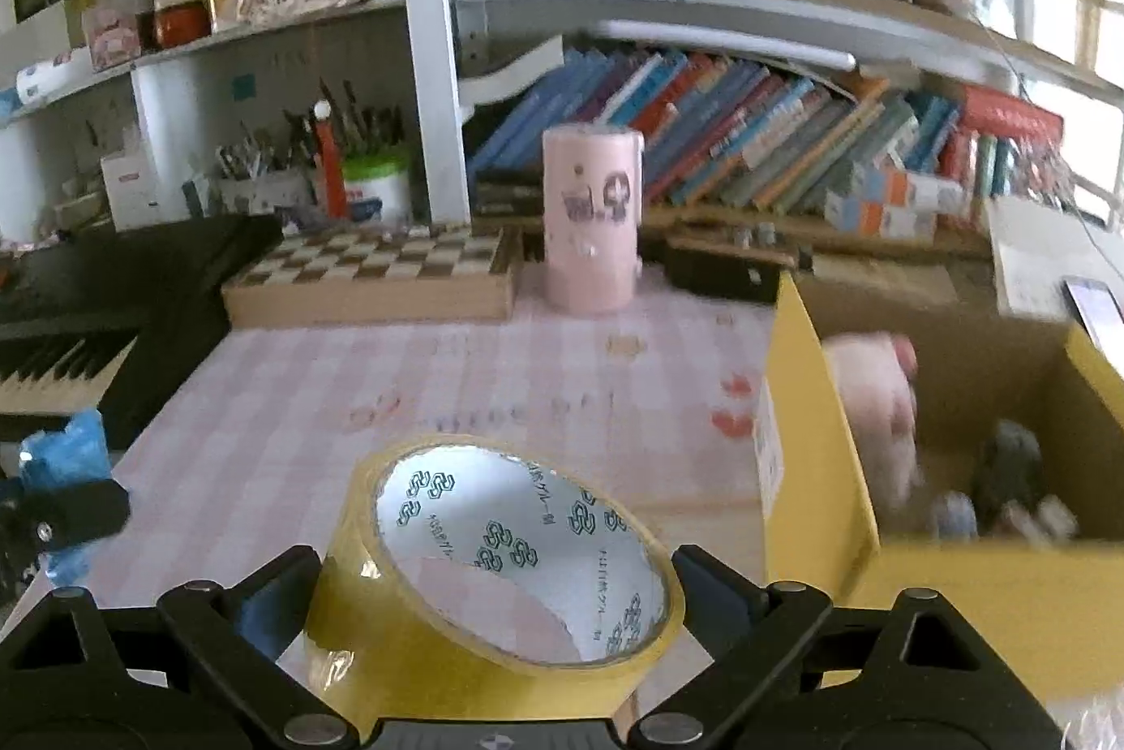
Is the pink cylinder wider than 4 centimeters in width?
Yes.
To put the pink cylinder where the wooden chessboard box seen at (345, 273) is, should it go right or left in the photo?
Left.
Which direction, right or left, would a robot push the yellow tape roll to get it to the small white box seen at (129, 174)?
Left.
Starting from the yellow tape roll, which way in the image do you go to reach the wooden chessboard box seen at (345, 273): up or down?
Up.
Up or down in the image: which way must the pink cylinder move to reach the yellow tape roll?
Down.
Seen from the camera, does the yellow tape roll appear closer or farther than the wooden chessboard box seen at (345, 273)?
Closer.
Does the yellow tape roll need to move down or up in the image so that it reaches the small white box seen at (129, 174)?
Up.
